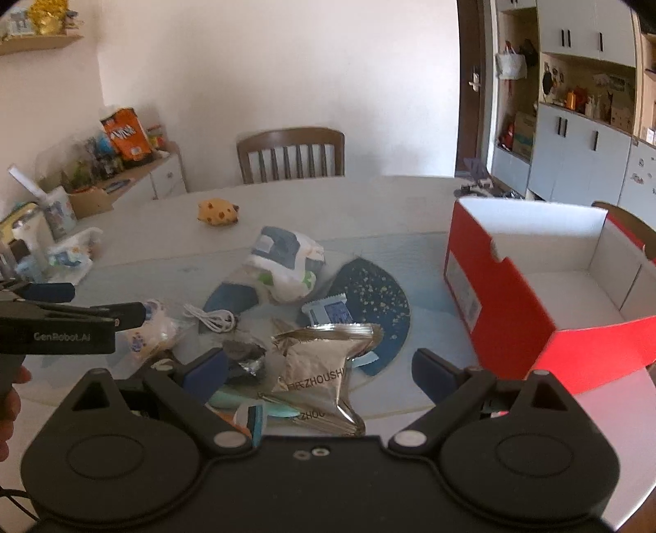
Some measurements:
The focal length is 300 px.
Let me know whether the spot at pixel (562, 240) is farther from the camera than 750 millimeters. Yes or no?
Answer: no
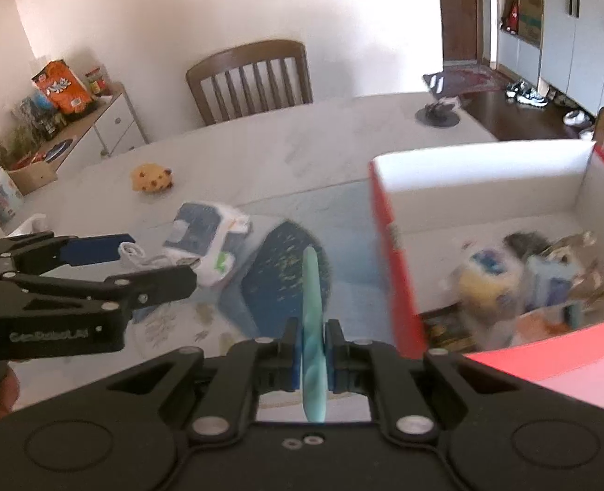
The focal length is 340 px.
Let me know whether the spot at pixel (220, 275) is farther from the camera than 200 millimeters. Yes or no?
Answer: yes
